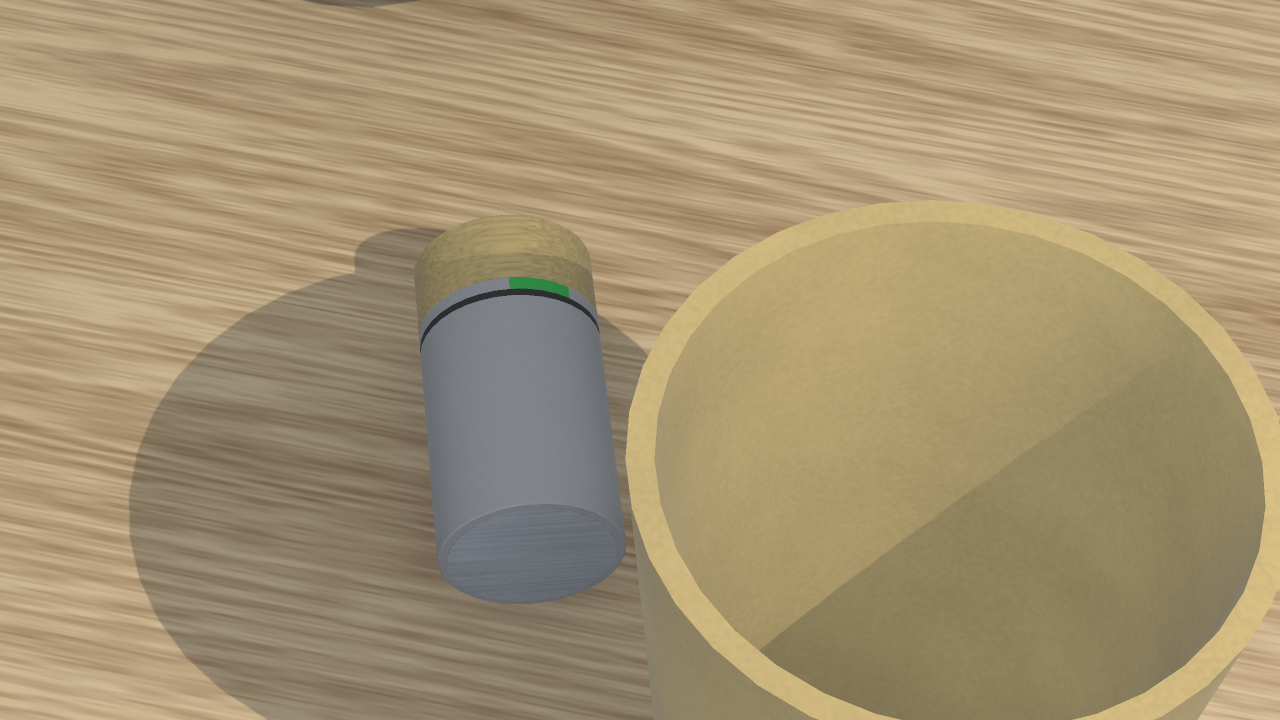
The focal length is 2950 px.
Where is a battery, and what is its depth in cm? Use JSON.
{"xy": [517, 412], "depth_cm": 40.3}
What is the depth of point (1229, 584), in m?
0.31
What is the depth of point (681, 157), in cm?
46.5
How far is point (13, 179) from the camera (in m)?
0.46
